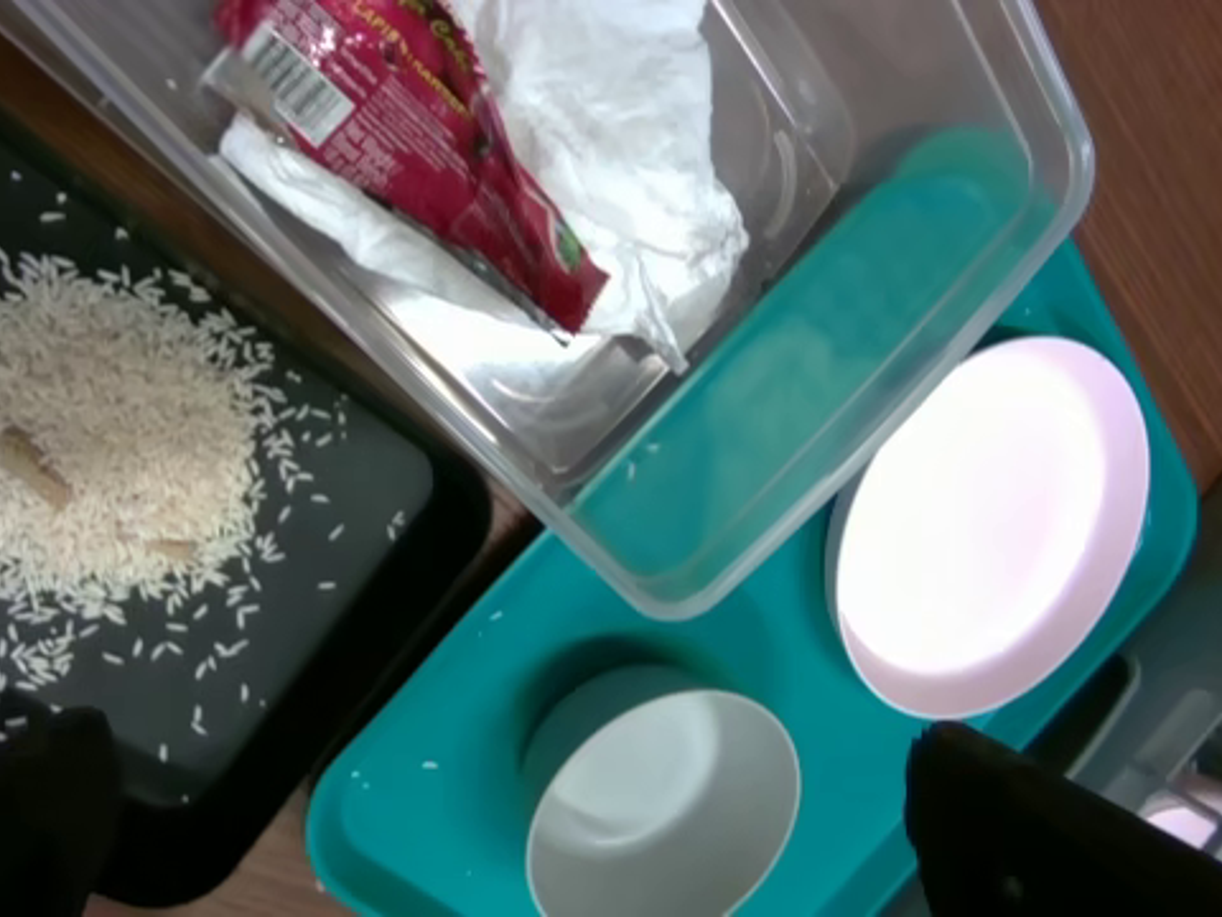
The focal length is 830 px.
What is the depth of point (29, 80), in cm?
23.6
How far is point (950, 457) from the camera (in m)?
0.378
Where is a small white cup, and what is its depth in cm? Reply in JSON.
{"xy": [663, 775], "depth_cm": 37.0}
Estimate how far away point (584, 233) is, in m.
0.263
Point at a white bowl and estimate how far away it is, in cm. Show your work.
Pixel: (986, 520)
Opposite edges: (860, 675), (1128, 385)
Apparent span = √((1128 - 860)² + (675 - 385)²) = 395 px
Actual span ≈ 18.5 cm
Depth = focal length · actual span / apparent span = 830 · 18.5 / 395 = 38.9 cm
